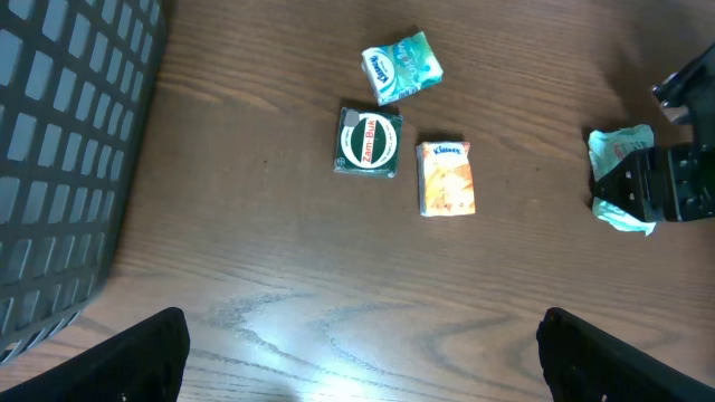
Along the gripper's pointing direction, the teal wipes pack at pixel (x=400, y=65) lies ahead of the fingertips by thirty-one centimetres.
Viewed through the wrist-mounted camera, the teal wipes pack at pixel (x=400, y=65) is displaced vertically from the gripper's boresight by four centimetres up.
Measured against the claw, the teal wipes pack at pixel (x=400, y=65) lies right.
